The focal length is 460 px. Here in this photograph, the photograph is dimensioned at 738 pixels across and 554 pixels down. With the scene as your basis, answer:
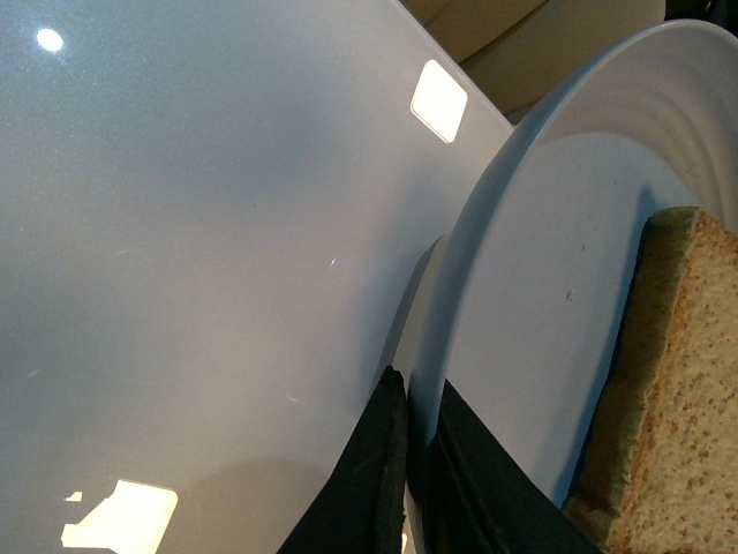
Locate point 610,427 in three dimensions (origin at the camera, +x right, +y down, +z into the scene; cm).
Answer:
(7.7, 4.6, 14.6)

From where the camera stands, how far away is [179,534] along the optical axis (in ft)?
1.168

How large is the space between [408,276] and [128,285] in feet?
0.925

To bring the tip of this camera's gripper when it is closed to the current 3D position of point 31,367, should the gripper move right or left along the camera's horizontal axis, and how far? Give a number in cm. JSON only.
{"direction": "left", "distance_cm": 23.6}

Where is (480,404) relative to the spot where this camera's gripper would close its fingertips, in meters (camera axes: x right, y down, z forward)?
(0.021, 0.011, 0.022)

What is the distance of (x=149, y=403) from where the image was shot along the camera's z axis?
0.351 metres

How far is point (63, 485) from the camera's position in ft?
1.034

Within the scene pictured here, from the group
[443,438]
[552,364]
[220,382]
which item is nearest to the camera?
[443,438]

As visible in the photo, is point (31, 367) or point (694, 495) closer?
point (694, 495)

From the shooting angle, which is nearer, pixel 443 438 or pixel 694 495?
pixel 443 438

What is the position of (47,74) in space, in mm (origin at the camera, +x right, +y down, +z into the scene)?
(-226, -147, 321)

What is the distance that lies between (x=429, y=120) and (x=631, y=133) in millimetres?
431

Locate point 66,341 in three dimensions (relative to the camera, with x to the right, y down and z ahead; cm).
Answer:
(-21.2, 4.1, 32.1)

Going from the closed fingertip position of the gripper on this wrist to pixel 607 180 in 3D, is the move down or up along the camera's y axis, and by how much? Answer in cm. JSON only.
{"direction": "up", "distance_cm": 5.4}

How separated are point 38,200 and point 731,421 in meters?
0.398

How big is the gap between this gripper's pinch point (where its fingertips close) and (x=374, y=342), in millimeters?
380

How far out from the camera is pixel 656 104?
0.142 meters

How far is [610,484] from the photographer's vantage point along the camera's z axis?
0.455ft

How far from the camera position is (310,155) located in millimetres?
449

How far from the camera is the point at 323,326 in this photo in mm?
445

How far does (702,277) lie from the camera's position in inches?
6.08

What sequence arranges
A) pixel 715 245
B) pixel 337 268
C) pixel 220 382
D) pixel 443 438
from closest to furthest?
pixel 443 438 → pixel 715 245 → pixel 220 382 → pixel 337 268

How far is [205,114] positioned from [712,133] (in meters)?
0.358

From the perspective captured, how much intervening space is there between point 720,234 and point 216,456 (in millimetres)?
367

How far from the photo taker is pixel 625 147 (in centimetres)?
14.7

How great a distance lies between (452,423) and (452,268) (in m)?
0.028

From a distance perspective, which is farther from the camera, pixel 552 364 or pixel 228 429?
pixel 228 429
